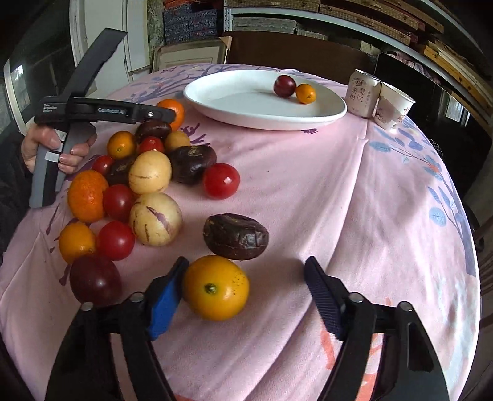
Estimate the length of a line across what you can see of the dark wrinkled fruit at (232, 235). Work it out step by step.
Physical size ~ 3.9 cm
Edge pixels: (203, 230), (268, 243)
Size in pixels = sqrt((268 - 203)**2 + (243 - 230)**2) = 66 px
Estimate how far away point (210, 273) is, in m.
0.083
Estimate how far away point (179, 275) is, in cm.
9.5
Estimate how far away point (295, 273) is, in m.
0.116
